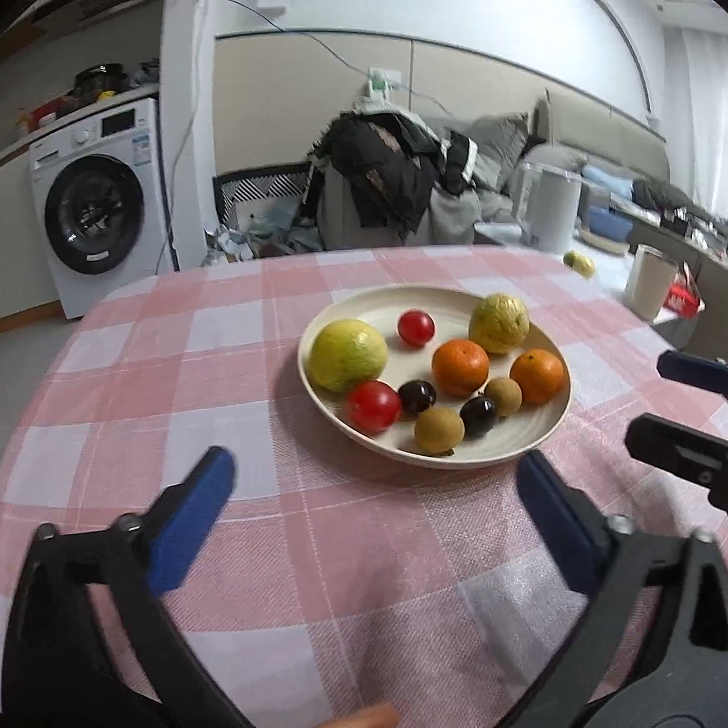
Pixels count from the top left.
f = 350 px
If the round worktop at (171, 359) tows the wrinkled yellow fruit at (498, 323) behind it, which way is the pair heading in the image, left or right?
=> Left
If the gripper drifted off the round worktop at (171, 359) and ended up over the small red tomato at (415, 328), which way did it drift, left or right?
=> Right
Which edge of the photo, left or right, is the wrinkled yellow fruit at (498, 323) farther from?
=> Left
